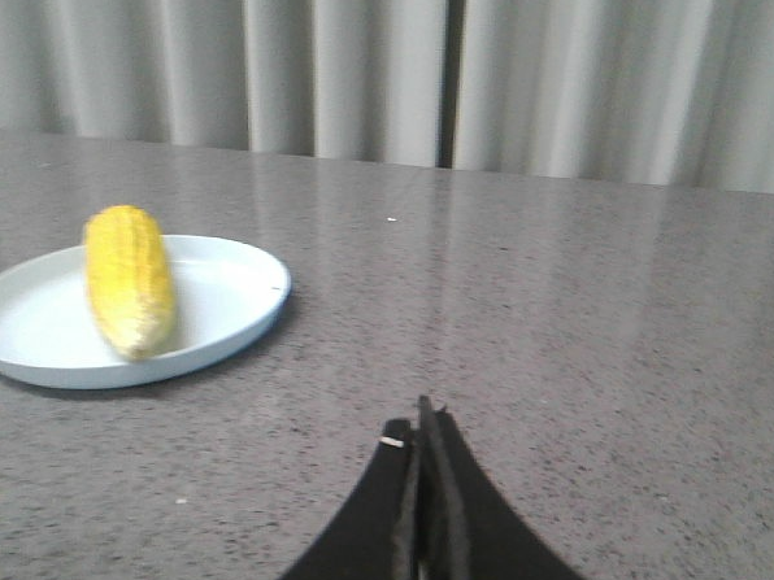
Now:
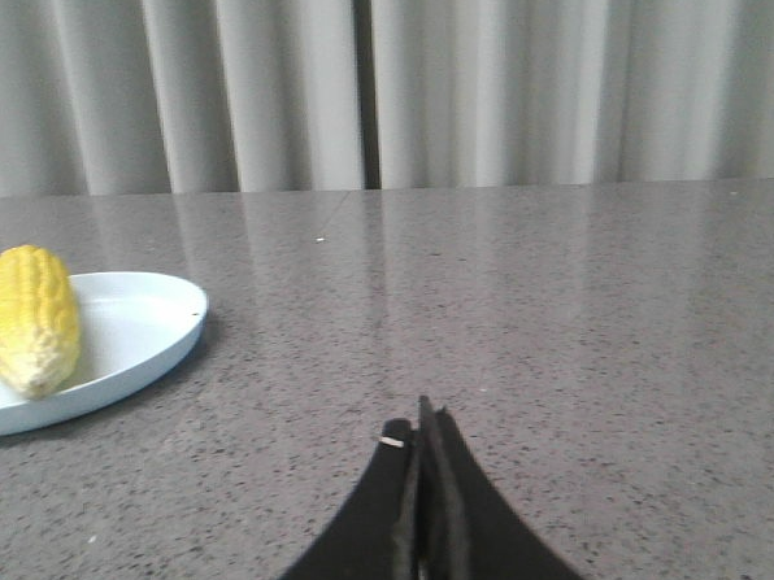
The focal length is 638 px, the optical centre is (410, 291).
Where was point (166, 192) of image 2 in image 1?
[247, 150]
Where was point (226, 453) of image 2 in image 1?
[301, 433]
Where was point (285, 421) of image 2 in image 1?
[354, 407]
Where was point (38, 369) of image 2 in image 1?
[140, 335]
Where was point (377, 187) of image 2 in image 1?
[449, 166]
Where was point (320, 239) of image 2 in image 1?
[391, 219]
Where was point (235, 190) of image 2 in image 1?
[312, 154]
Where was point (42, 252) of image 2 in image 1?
[141, 213]
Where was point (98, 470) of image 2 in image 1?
[185, 434]
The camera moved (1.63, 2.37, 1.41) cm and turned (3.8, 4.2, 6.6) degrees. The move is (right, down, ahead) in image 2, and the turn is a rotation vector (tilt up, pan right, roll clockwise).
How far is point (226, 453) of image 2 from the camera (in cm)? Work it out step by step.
In image 1: (301, 433)
Lens distortion: small
Without the rotation = (301, 433) rotated by (-3.8, -4.2, -6.6) degrees = (270, 495)
Parallax in x = 270 - 226 = 44 px
Pixels from centre = 270 - 410 = -140 px
Depth = (focal length × move right - pixels from centre × move ahead) / parallax = (638 × 1.63 - (-140) × 1.41) / 44 = (1039.94 - (-197.4)) / 44 = 1237.34 / 44 = 28.1 cm
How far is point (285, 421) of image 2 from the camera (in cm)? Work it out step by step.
In image 1: (354, 407)
Lens distortion: small
Without the rotation = (354, 407) rotated by (-3.8, -4.2, -6.6) degrees = (322, 461)
Parallax in y = 461 - 421 = 40 px
Pixels from centre = 461 - 291 = 170 px
Depth = (focal length × move down - pixels from centre × move ahead) / parallax = (638 × 2.37 - 170 × 1.41) / 40 = (1512.06 - 239.7) / 40 = 1272.36 / 40 = 31.8 cm
